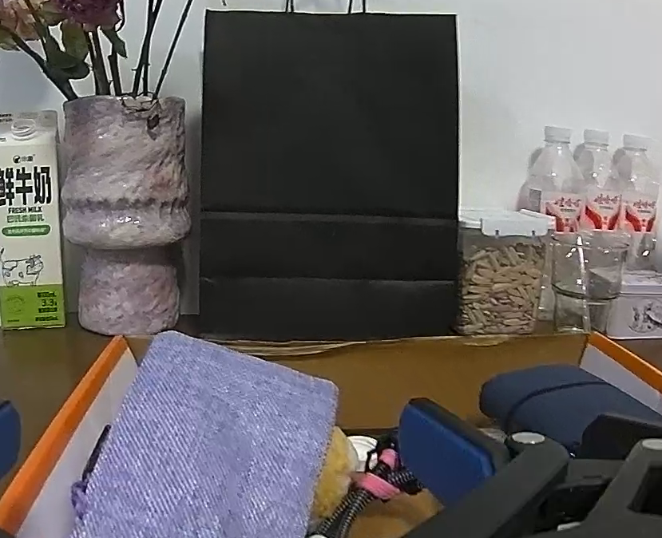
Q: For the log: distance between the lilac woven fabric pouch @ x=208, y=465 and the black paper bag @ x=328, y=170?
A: 382 millimetres
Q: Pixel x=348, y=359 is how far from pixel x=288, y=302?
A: 211 millimetres
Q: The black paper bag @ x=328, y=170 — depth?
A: 570 millimetres
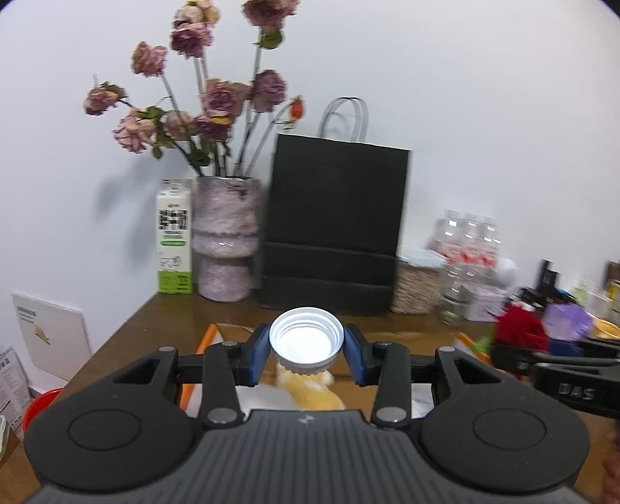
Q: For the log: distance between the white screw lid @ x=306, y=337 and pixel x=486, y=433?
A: 105 millimetres
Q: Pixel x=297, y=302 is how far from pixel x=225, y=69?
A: 539 millimetres
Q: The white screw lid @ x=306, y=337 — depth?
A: 143 millimetres
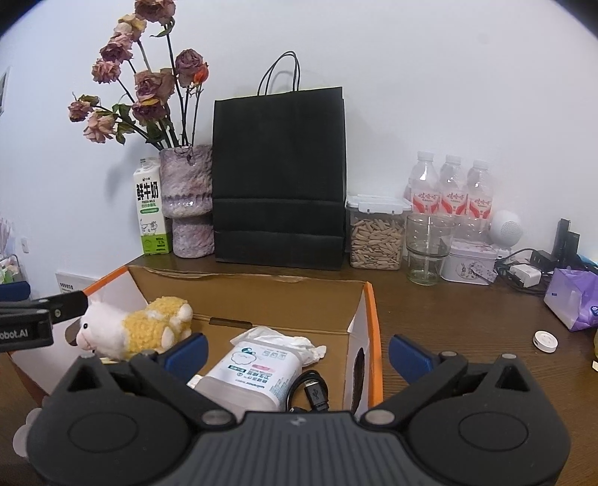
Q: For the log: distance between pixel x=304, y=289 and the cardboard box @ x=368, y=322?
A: 98 millimetres
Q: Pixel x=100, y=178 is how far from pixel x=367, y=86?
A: 814 millimetres
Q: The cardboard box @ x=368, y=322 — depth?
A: 228 millimetres
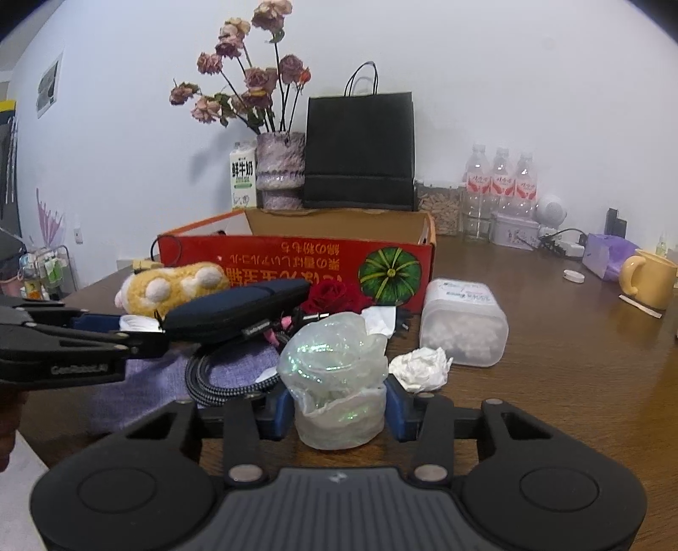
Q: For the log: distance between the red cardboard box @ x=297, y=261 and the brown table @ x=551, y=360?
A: 257 millimetres
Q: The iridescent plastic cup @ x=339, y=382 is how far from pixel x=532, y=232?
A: 655 millimetres
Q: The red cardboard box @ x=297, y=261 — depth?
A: 311 millimetres
